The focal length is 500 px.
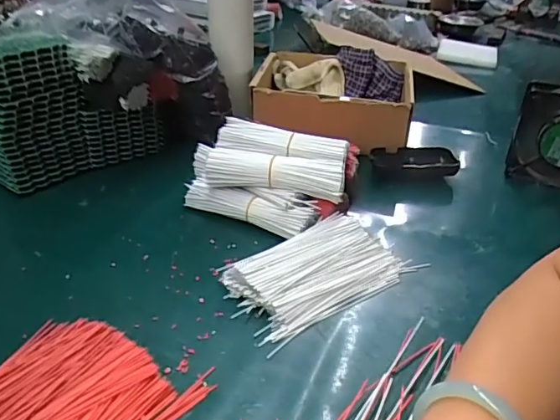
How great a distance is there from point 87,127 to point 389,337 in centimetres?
43.7

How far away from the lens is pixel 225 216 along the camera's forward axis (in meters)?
0.568

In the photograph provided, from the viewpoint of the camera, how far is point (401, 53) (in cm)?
112.5

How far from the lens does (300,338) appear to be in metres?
0.411

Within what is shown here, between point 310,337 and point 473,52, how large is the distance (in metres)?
1.000

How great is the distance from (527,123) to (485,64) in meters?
0.580

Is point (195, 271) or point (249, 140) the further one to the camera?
point (249, 140)

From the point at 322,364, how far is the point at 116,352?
0.153 metres

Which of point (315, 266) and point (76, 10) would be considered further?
point (76, 10)

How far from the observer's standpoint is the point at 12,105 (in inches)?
21.41

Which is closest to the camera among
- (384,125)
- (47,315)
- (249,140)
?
(47,315)

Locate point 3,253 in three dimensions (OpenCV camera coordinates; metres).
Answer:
(-0.263, 0.042, 0.486)

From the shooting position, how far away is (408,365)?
389 mm

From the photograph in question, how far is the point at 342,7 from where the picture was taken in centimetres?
117.6

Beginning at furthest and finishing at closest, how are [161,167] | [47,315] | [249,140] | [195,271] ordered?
[161,167] → [249,140] → [195,271] → [47,315]

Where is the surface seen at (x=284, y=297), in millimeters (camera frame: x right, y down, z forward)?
(4, 74, 431)

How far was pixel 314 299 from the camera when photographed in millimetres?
438

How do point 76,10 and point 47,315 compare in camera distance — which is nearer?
point 47,315

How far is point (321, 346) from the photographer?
40.8cm

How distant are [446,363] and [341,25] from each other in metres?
0.973

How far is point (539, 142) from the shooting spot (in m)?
0.613

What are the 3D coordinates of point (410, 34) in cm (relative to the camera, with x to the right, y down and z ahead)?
(30.6, -41.1, 116.6)

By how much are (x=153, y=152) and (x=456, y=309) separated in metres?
0.436
